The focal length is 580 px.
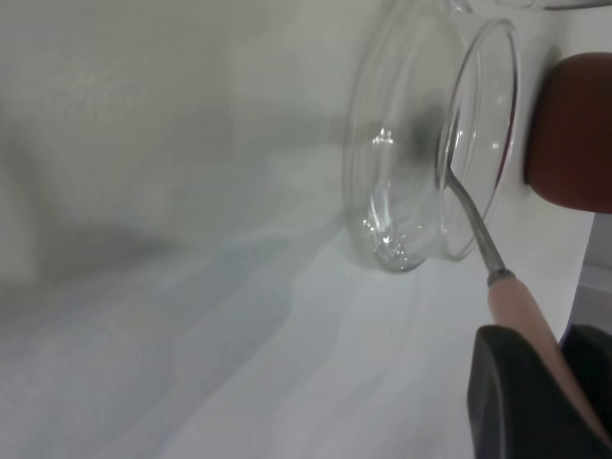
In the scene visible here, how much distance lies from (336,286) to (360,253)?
0.049ft

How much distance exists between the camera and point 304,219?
5.82 inches

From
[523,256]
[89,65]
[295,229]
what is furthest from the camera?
[523,256]

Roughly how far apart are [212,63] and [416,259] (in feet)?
0.459

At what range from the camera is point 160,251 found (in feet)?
0.351

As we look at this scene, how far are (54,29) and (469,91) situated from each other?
18.3 centimetres

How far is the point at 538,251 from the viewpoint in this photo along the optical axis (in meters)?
0.478

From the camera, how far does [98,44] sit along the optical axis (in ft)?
0.282

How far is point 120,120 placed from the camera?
0.303 feet

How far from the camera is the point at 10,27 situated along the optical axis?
7.4 centimetres

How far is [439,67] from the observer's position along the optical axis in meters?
0.197

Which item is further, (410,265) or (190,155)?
(410,265)

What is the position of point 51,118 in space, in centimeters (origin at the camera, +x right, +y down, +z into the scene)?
(-3.6, -1.6, 8.2)

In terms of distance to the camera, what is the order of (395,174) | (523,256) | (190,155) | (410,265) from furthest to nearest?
(523,256) > (410,265) > (395,174) > (190,155)

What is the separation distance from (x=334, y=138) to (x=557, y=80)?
0.758ft

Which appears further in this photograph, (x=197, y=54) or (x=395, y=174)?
(x=395, y=174)

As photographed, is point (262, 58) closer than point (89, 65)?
No

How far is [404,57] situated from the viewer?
17.4cm

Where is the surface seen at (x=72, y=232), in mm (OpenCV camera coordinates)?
(-36, -1, 89)

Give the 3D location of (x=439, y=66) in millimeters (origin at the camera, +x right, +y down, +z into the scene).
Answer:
(42, -57, 197)

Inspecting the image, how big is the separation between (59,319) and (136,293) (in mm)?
15

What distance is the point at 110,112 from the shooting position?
90 millimetres

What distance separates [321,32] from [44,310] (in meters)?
0.085
